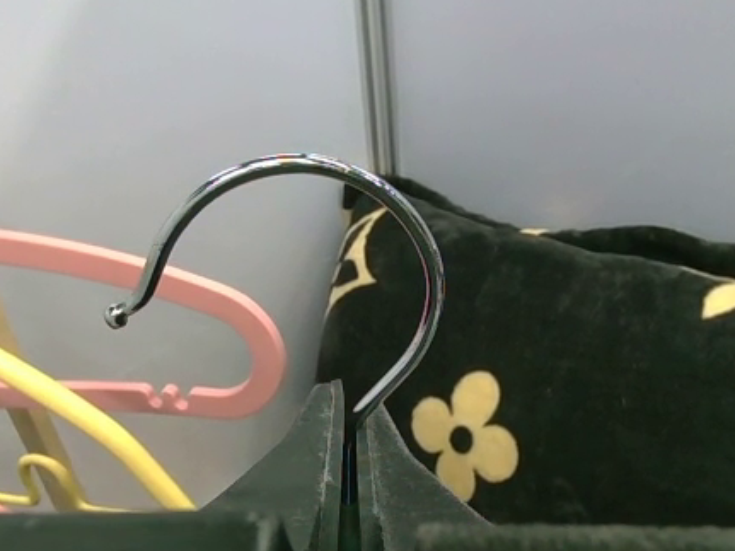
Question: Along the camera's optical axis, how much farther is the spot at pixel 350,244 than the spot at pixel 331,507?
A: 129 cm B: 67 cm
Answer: B

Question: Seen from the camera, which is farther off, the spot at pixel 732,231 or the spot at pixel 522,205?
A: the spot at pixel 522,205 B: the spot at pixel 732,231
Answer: A

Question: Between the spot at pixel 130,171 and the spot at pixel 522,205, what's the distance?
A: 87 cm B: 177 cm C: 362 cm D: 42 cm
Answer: D

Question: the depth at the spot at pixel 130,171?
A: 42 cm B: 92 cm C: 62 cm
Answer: C

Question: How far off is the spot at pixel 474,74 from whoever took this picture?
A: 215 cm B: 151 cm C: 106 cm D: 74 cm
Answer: D

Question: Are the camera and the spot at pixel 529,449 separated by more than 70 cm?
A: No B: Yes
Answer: A

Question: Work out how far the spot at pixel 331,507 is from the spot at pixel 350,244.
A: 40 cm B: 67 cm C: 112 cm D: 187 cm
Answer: B

